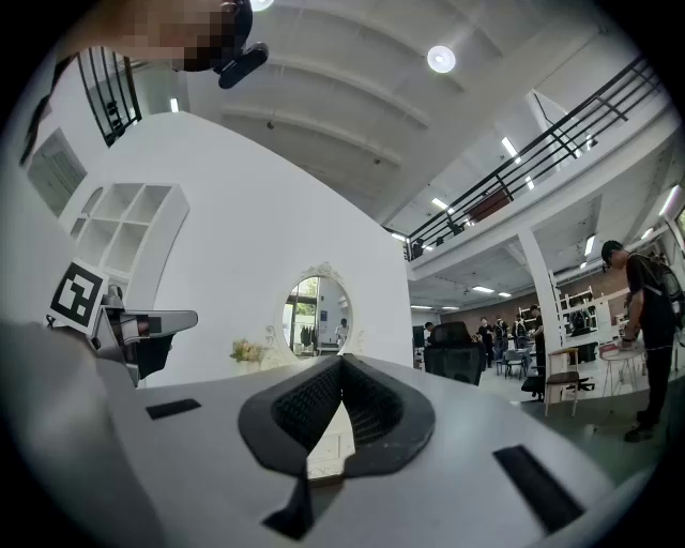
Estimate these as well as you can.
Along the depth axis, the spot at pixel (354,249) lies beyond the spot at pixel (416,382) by 1184 mm.
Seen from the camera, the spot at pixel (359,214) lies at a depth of 1426 mm.
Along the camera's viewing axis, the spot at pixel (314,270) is 1024 mm out.
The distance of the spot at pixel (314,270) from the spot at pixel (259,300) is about 377 mm.
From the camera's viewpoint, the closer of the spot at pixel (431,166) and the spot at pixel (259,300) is the spot at pixel (259,300).
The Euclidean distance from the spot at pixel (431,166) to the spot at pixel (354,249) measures 3939 mm.
